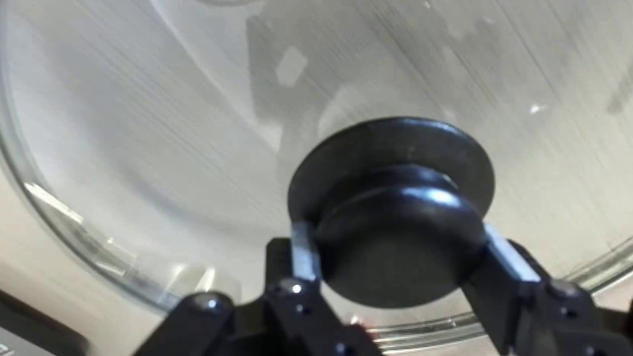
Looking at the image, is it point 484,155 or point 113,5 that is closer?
point 484,155

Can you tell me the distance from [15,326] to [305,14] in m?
0.294

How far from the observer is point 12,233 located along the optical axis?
34.5cm

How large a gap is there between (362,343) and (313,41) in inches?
7.18

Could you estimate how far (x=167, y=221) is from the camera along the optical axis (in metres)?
0.330

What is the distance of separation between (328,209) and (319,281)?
1.07 inches

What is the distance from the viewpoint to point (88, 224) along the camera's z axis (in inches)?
13.13

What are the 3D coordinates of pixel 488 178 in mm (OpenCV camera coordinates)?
(50, 0, 166)

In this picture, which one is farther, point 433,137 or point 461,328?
point 461,328

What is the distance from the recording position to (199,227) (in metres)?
0.333

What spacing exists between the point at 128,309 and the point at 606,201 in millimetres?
316

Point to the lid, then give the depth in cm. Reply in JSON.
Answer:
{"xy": [372, 140], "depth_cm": 15.6}

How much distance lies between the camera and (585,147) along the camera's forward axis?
0.950 feet

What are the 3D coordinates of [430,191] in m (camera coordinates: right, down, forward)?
(0.030, 0.004, 0.149)

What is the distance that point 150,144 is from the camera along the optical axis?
29.5cm

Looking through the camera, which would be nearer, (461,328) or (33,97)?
(461,328)

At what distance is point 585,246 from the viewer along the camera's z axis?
33.5 cm

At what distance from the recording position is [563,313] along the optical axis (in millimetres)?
119
